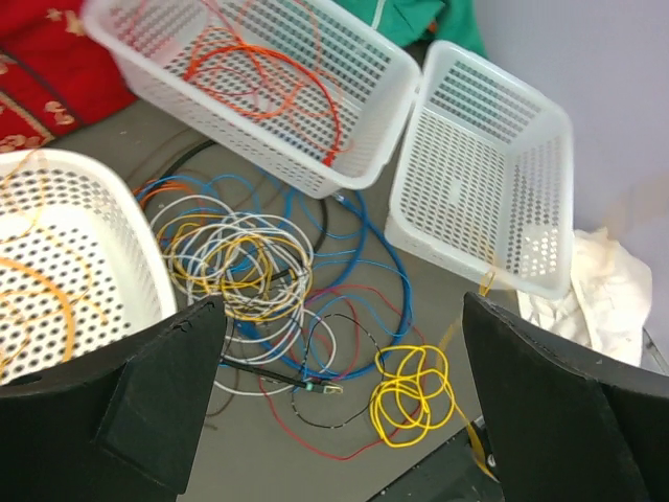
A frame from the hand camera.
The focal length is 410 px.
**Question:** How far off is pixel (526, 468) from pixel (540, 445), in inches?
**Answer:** approx. 0.5 inches

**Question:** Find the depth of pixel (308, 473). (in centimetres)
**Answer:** approx. 43.5 centimetres

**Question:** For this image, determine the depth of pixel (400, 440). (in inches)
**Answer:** approx. 19.0 inches

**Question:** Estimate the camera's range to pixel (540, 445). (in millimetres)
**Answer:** approx. 90 millimetres

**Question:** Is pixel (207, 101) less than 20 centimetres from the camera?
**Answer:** no

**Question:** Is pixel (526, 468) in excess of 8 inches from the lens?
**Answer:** no

